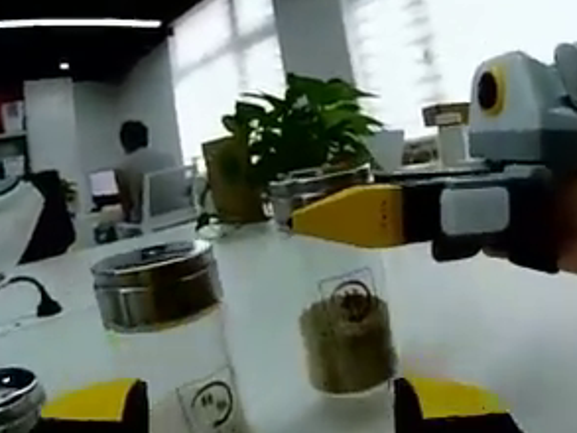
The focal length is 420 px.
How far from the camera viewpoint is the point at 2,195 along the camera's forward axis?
40.27 inches

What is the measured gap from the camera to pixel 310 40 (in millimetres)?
2841

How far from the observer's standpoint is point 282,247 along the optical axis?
762mm

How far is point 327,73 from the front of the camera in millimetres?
2800

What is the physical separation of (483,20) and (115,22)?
3.234 meters

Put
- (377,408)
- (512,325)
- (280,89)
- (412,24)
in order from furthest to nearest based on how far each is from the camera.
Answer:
(280,89)
(412,24)
(512,325)
(377,408)

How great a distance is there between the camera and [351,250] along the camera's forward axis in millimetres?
192

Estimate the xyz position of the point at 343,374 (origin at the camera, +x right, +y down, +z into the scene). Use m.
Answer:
(0.029, 0.082, 0.203)

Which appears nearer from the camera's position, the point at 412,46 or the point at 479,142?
the point at 479,142

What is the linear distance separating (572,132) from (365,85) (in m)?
2.634

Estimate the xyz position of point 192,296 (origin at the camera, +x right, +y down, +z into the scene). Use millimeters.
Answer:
(-34, 29, 143)

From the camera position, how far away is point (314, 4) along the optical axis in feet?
9.005

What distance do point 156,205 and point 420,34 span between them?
76.84 inches

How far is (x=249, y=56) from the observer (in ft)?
11.080

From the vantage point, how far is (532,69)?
0.581ft

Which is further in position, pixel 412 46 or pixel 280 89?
pixel 280 89

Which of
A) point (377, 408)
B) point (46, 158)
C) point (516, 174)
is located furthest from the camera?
point (46, 158)

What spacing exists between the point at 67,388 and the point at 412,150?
1672mm

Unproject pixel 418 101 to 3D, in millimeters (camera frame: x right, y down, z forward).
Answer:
(811, -708, 2419)

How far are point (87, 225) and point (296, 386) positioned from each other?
111.86 inches

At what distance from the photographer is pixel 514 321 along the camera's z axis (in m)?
0.295

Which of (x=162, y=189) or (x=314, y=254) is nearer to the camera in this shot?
(x=314, y=254)

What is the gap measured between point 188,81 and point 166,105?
20.17 inches
